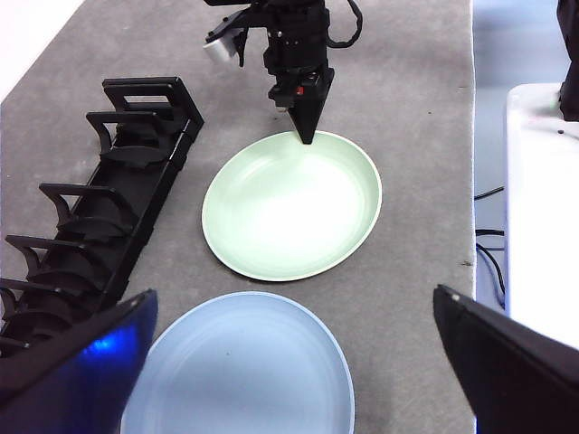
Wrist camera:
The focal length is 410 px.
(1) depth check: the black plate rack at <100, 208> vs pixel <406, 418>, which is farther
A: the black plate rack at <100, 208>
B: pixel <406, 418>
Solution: A
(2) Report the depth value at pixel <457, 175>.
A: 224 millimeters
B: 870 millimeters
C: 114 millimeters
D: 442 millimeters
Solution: D
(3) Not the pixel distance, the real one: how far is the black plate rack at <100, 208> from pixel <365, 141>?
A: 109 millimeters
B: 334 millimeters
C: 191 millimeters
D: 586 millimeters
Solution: B
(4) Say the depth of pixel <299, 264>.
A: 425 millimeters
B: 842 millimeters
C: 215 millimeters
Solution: A
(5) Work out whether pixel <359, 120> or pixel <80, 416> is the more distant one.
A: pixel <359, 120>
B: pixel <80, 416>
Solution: A
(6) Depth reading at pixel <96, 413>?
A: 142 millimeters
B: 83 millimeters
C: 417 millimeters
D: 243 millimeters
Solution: B
